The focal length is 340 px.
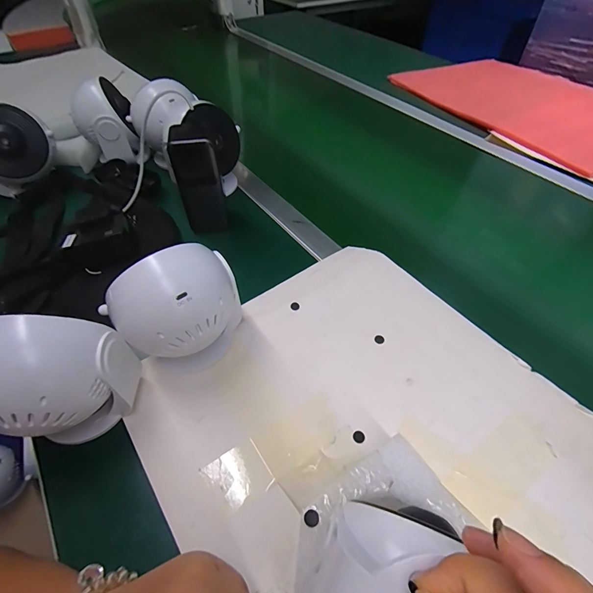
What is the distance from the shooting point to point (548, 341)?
123.2 cm

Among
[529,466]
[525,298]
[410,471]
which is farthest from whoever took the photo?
[525,298]

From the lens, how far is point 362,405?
0.33m

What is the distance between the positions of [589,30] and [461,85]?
0.956 ft

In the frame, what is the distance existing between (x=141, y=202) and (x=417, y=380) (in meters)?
0.43

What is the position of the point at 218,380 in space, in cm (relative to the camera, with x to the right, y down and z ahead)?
(-7.8, 8.4, 34.4)

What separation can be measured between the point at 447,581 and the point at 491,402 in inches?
9.28

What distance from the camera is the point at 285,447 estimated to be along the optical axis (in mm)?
299

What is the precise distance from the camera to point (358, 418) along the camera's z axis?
0.32 m

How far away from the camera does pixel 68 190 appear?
0.54m

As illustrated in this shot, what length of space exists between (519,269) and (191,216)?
118.2 cm

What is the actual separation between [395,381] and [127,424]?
0.26 meters

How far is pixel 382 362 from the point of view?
35.5 centimetres

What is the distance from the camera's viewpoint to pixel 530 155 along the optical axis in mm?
666

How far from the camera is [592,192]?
0.64 meters

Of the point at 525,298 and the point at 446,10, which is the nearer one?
the point at 525,298

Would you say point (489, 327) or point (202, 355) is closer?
point (202, 355)

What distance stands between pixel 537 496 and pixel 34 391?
1.273 feet

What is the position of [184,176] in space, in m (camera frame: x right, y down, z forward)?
(-0.136, -0.145, 0.415)

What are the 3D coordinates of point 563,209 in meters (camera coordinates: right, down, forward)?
(0.806, -0.262, 1.034)

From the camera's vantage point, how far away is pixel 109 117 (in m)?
0.52

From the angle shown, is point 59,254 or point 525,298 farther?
point 525,298

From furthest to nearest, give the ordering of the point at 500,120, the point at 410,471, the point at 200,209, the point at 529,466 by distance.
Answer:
the point at 500,120, the point at 200,209, the point at 529,466, the point at 410,471
